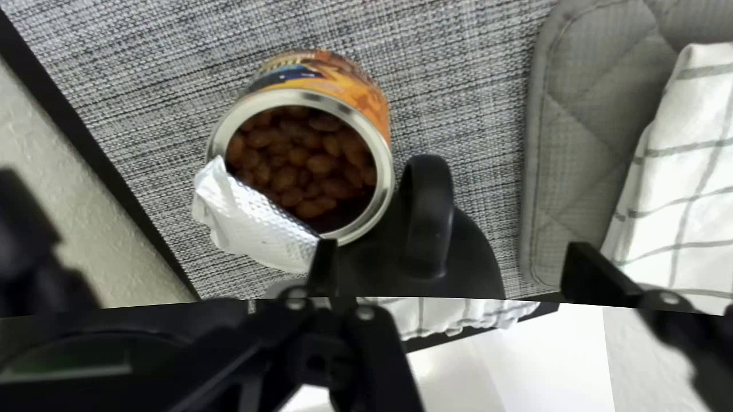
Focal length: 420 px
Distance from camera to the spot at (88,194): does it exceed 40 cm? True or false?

false

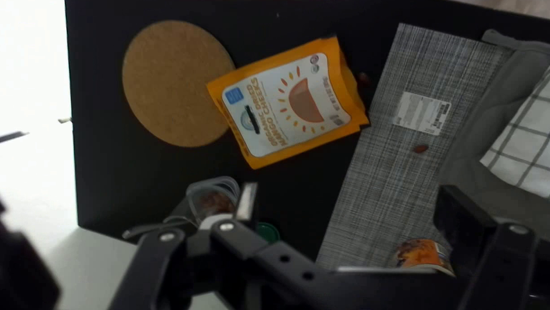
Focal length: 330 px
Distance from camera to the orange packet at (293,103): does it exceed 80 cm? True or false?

false

